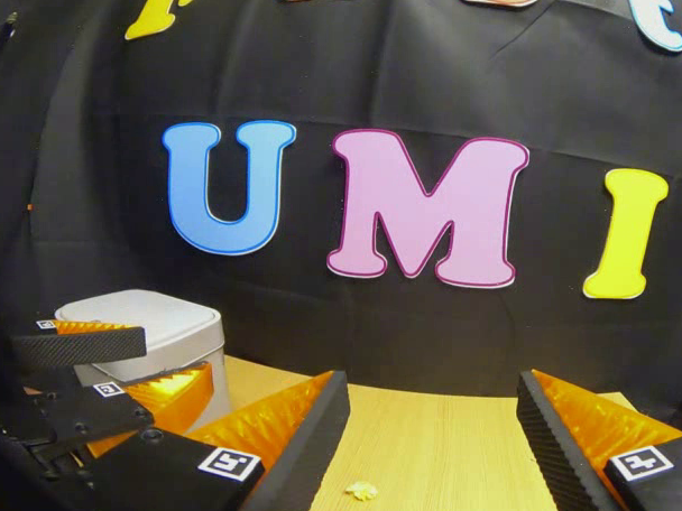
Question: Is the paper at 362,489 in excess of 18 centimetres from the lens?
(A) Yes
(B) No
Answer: (A) Yes

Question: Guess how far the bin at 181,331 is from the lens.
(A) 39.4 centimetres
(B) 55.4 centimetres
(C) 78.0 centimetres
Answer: (A) 39.4 centimetres

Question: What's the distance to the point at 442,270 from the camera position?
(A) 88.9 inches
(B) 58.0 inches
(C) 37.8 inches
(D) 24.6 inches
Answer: (D) 24.6 inches

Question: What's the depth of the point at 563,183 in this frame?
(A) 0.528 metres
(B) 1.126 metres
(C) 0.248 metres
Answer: (A) 0.528 metres

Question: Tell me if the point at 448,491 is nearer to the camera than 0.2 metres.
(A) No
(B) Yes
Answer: (A) No

